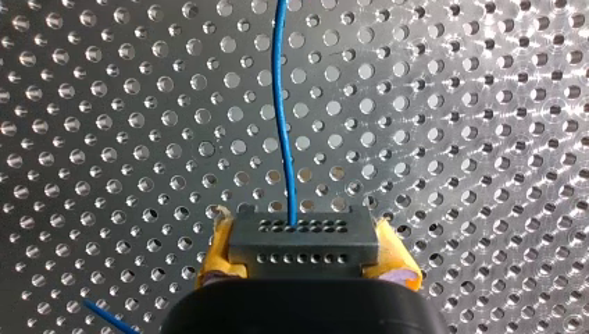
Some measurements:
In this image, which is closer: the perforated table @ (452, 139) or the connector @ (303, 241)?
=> the connector
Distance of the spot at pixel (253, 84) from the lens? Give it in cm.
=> 25.0 centimeters
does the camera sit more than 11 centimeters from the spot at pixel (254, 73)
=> yes
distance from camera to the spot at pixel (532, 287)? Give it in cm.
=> 27.4 centimeters
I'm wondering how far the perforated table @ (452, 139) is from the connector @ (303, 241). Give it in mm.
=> 173 millimeters
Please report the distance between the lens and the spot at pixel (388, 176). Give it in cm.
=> 25.9 centimeters
